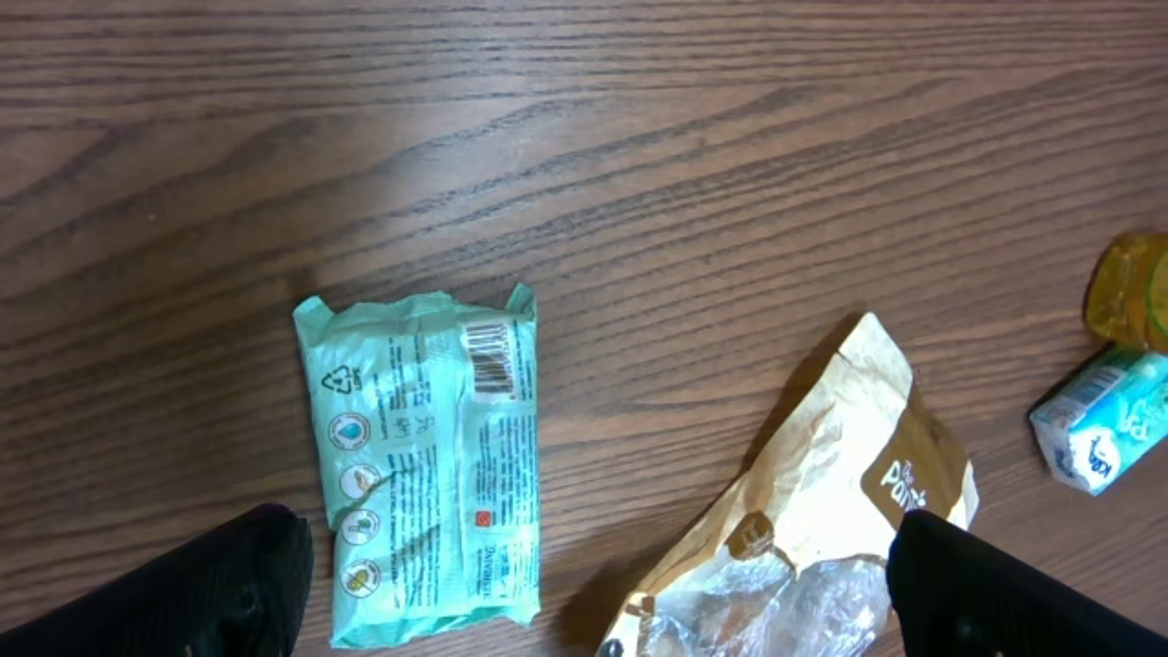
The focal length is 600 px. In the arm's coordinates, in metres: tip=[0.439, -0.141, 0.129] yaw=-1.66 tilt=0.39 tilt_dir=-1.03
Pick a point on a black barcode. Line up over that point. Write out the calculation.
Black barcode: pixel (488, 344)
Where the gripper would land: (476, 357)
Gap right in the picture ≈ 0.005 m
Gap up in the picture ≈ 0.003 m
Picture right, in the arm's axes = (cos(yaw), sin(yaw)) = (cos(-1.66), sin(-1.66)) = (-0.089, -0.996)
Picture up, in the arm's axes = (-sin(yaw), cos(yaw)) = (0.996, -0.089)
Move = gap right × picture right + gap up × picture up = 0.005 × (-0.089, -0.996) + 0.003 × (0.996, -0.089) = (0.003, -0.005) m
New position = tip + move = (0.439, -0.141) + (0.003, -0.005) = (0.442, -0.146) m
Length of the move = √(0.003² + (-0.005)²) = 0.006 m
Lined up to begin with (within 0.02 m)? 0.006 < 0.02, so yes
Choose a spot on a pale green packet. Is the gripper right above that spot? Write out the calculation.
Pale green packet: pixel (420, 364)
Where the gripper would land: (476, 357)
Gap right in the picture ≈ -0.018 m
Gap up in the picture ≈ -0.001 m
Picture right, in the arm's axes = (cos(yaw), sin(yaw)) = (cos(-1.66), sin(-1.66)) = (-0.089, -0.996)
Picture up, in the arm's axes = (-sin(yaw), cos(yaw)) = (0.996, -0.089)
Move = gap right × picture right + gap up × picture up = -0.018 × (-0.089, -0.996) + (-0.001) × (0.996, -0.089) = (0.001, 0.018) m
New position = tip + move = (0.439, -0.141) + (0.001, 0.018) = (0.440, -0.123) m
Length of the move = √(0.001² + 0.018²) = 0.018 m
Lined up (within 0.02 m)? 0.018 < 0.02, so yes
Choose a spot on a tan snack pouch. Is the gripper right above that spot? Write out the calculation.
Tan snack pouch: pixel (769, 586)
Where the gripper would land: (476, 357)
Gap right in the picture ≈ 0.124 m
Gap up in the picture ≈ -0.112 m
Picture right, in the arm's axes = (cos(yaw), sin(yaw)) = (cos(-1.66), sin(-1.66)) = (-0.089, -0.996)
Picture up, in the arm's axes = (-sin(yaw), cos(yaw)) = (0.996, -0.089)
Move = gap right × picture right + gap up × picture up = 0.124 × (-0.089, -0.996) + (-0.112) × (0.996, -0.089) = (-0.123, -0.114) m
New position = tip + move = (0.439, -0.141) + (-0.123, -0.114) = (0.316, -0.255) m
Length of the move = √((-0.123)² + (-0.114)²) = 0.168 m
Lined up (within 0.02 m)? 0.168 ≥ 0.02, so no
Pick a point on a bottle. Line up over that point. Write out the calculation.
Bottle: pixel (1128, 285)
Where the gripper would land: (476, 357)
Gap right in the picture ≈ 0.336 m
Gap up in the picture ≈ 0.012 m
Picture right, in the arm's axes = (cos(yaw), sin(yaw)) = (cos(-1.66), sin(-1.66)) = (-0.089, -0.996)
Picture up, in the arm's axes = (-sin(yaw), cos(yaw)) = (0.996, -0.089)
Move = gap right × picture right + gap up × picture up = 0.336 × (-0.089, -0.996) + 0.012 × (0.996, -0.089) = (-0.018, -0.336) m
New position = tip + move = (0.439, -0.141) + (-0.018, -0.336) = (0.421, -0.477) m
Length of the move = √((-0.018)² + (-0.336)²) = 0.336 m
Lined up to begin with (within 0.02 m)? 0.336 ≥ 0.02, so no
